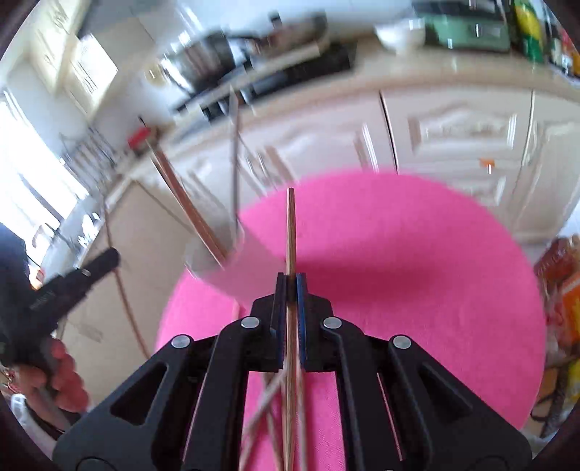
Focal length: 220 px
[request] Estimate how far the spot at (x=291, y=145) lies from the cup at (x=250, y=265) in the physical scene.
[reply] 43.4 cm
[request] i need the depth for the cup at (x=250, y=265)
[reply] 22.0 cm
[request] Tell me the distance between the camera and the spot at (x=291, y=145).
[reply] 57.3 cm
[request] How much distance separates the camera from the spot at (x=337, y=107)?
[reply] 43.6 cm
